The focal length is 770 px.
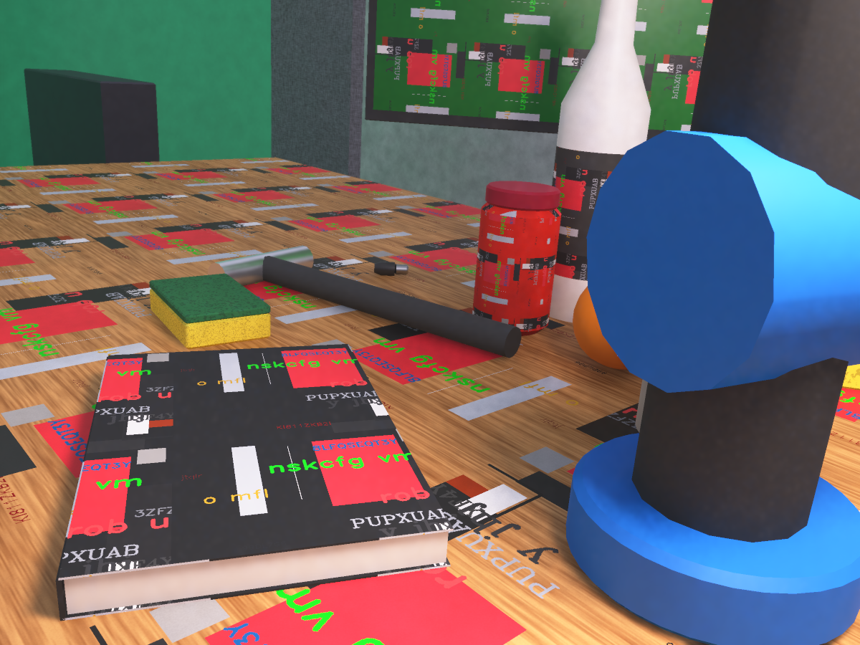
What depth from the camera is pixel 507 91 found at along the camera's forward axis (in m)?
0.839

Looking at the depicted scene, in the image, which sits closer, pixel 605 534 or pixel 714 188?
pixel 714 188

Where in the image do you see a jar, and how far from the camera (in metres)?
(517, 254), 0.616 metres

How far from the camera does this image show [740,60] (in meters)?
0.273

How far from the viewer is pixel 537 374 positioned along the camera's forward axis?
1.861 feet

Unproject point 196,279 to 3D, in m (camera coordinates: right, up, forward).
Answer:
(-0.198, 0.037, 0.652)

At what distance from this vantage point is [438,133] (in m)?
3.746

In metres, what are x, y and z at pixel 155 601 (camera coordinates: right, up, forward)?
(-0.110, -0.112, 0.309)

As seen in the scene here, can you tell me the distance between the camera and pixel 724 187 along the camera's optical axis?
10.42 inches

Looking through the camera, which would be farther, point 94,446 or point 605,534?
point 94,446

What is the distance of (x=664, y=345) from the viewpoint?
29.8 centimetres

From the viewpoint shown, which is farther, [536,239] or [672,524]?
[536,239]

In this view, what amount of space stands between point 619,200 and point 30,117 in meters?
2.384

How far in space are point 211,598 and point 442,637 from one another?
0.095 meters

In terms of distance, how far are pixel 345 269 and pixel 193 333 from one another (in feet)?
0.883

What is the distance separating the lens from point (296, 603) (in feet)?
1.033

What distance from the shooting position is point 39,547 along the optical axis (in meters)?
0.339

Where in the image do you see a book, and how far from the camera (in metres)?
(241, 481), 0.364 metres

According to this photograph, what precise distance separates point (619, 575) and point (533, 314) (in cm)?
33.7
